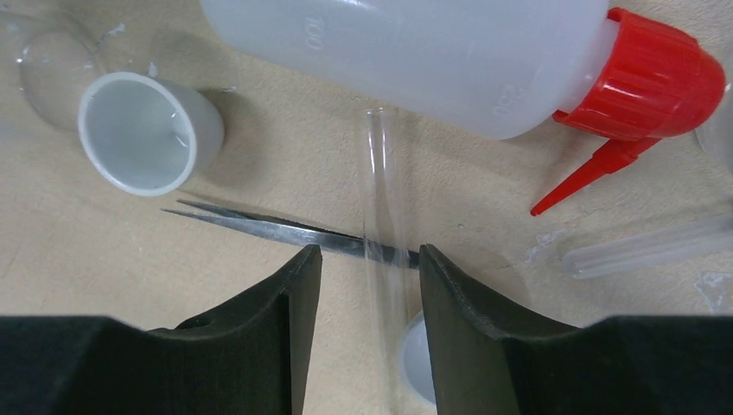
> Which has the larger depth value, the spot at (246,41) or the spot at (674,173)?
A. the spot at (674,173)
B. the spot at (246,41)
A.
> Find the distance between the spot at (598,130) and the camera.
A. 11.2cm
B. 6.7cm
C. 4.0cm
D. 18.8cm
A.
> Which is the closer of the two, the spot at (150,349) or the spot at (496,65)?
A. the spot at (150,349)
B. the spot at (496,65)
A.
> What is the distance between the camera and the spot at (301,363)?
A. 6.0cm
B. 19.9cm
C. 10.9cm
C.
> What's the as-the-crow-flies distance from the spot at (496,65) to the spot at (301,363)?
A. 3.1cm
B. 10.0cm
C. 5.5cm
B.
